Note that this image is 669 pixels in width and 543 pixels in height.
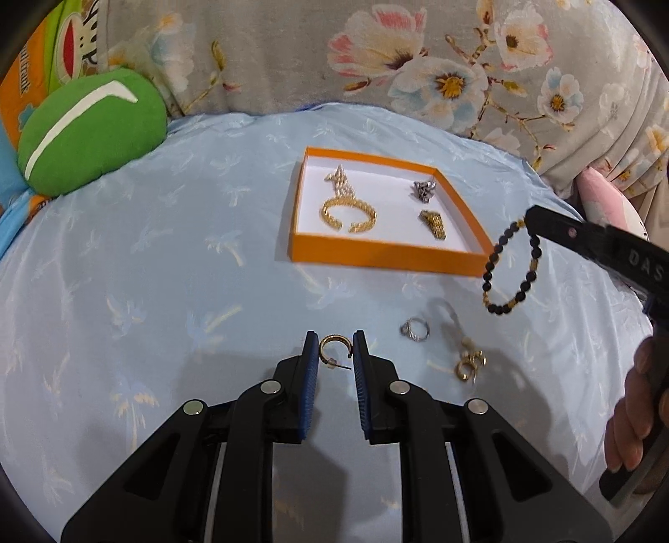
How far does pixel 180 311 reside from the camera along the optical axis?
16.5 cm

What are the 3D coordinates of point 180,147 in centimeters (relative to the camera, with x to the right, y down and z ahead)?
(-25.8, -20.7, 33.8)

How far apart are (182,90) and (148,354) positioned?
0.532 metres

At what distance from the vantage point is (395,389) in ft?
0.245

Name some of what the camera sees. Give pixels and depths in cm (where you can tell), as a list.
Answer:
- silver ring (414, 330)
- gold bangle (349, 213)
- gold hoop earring (332, 346)
- floral fabric wall (418, 62): 36.3 cm
- black-and-gold bead bracelet (510, 269)
- pink cushion (606, 200)

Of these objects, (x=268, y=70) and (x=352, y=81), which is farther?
(x=352, y=81)

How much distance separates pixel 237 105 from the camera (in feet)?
1.411

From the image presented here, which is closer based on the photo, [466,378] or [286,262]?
[466,378]

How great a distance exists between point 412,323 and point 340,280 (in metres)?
0.069

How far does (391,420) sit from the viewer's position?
0.214ft

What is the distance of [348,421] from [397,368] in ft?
0.168

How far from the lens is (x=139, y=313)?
15.5 centimetres

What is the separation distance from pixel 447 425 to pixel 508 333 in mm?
188

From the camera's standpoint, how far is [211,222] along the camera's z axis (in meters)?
0.240

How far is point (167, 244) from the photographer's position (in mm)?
209

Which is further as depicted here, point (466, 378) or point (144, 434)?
point (466, 378)

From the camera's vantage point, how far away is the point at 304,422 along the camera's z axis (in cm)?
6.5

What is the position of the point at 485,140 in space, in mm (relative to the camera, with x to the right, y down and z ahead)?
(378, -329, 503)
